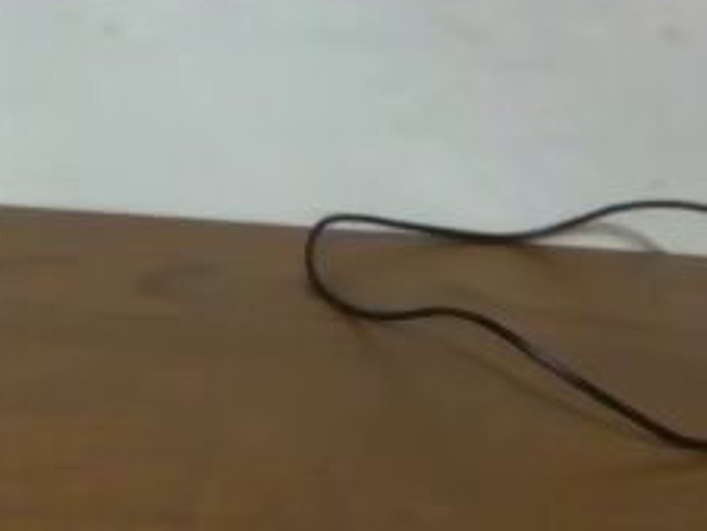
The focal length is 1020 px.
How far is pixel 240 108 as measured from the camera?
1.965 ft

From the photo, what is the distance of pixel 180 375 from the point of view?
45.8cm

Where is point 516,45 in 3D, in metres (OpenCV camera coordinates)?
(0.087, -0.121, 0.608)

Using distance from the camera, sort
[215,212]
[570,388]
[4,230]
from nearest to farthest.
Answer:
[570,388] → [4,230] → [215,212]

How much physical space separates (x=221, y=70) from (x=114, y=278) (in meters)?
0.137

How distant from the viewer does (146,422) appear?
1.380 feet

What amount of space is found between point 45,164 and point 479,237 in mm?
265

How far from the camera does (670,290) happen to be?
1.988 feet

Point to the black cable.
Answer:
(683, 441)

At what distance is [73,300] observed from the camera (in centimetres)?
51.0

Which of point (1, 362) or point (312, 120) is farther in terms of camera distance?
point (312, 120)

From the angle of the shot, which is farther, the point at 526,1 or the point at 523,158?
the point at 523,158

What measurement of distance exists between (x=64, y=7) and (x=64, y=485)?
0.295 metres

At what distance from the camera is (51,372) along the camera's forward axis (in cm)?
44.6

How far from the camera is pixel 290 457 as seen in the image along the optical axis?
415mm

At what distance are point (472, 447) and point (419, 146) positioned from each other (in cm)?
23.8

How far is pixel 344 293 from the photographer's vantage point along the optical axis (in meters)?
0.552

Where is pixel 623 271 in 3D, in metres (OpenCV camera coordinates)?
(0.150, 0.005, 0.621)
